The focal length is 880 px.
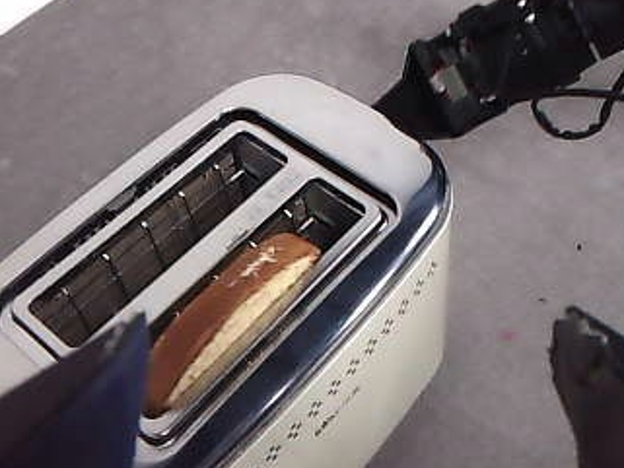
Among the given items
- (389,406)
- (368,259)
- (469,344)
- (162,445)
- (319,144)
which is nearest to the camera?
(162,445)

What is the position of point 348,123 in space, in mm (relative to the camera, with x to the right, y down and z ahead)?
(20, -59, 466)

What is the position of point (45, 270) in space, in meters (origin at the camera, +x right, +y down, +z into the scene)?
(-0.127, 0.017, 0.434)

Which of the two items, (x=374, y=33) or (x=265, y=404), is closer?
(x=265, y=404)

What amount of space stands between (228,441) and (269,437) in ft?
0.076

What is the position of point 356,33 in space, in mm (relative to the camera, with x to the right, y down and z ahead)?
(40, -178, 772)

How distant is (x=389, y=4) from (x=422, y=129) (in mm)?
306

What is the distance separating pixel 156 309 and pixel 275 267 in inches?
2.23

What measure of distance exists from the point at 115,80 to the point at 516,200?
35.5cm

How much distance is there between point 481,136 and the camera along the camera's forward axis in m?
0.693

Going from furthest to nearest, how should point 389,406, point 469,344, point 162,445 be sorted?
point 469,344
point 389,406
point 162,445

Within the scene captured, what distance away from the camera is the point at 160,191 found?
1.488ft

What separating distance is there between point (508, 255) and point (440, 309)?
0.148 meters

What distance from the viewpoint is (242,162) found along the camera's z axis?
0.483 metres

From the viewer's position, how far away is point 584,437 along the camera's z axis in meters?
0.121

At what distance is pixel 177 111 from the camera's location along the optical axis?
73.2 cm

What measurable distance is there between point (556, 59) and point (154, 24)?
0.434 metres

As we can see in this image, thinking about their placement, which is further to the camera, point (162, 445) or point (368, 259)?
point (368, 259)

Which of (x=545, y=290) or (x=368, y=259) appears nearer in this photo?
(x=368, y=259)

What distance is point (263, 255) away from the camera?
419mm

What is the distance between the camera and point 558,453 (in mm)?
539

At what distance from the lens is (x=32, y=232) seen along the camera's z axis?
2.202 ft

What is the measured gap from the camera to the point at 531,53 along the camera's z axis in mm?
482
